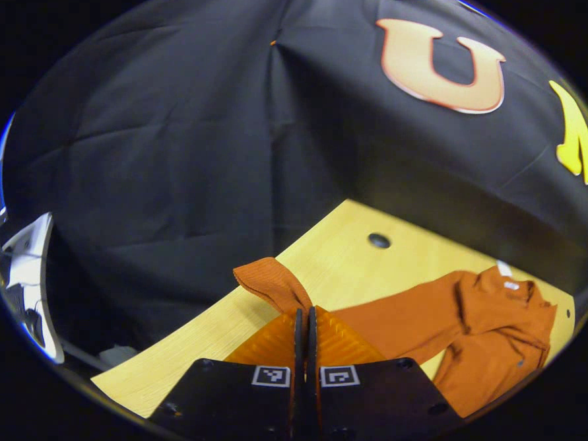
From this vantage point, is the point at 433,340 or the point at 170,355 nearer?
the point at 170,355

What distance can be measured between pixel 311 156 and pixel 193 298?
2.199 feet

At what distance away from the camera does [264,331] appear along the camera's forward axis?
0.337ft

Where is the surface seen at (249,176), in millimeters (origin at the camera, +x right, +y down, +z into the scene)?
(-119, -131, 537)

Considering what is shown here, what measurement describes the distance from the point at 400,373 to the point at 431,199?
0.468 metres

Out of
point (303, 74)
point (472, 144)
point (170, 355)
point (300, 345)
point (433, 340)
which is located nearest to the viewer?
point (300, 345)

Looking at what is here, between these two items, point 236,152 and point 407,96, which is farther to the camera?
point 236,152

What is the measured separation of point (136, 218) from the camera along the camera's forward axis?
0.457 meters

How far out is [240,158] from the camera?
1.659 ft

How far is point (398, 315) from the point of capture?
0.244 meters

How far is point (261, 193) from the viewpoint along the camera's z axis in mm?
573

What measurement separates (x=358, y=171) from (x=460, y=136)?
27.1 centimetres

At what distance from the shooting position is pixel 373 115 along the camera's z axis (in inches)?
14.74

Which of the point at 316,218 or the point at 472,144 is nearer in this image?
the point at 472,144

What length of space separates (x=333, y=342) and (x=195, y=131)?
0.526 m

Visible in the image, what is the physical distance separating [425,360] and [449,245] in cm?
34.3

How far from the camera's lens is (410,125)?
0.341m

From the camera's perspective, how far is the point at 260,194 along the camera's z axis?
22.58 inches

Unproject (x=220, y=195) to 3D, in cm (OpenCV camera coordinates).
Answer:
(-19.6, -7.4, 53.1)

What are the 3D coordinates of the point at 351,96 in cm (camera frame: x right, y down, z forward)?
(11.9, -31.1, 37.5)

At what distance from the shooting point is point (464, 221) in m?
0.378

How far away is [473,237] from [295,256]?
1.441 ft

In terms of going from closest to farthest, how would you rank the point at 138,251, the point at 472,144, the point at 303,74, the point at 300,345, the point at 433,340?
the point at 300,345 → the point at 433,340 → the point at 472,144 → the point at 303,74 → the point at 138,251
